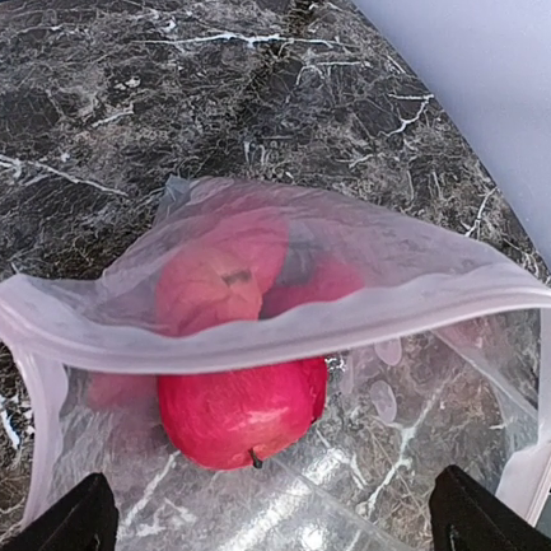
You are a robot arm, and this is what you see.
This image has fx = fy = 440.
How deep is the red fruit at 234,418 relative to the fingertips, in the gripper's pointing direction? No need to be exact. roughly 0.08 metres
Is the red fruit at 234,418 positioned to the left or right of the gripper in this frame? left
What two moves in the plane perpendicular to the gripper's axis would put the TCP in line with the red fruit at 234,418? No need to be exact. left: 0.02 metres / down: 0.05 metres
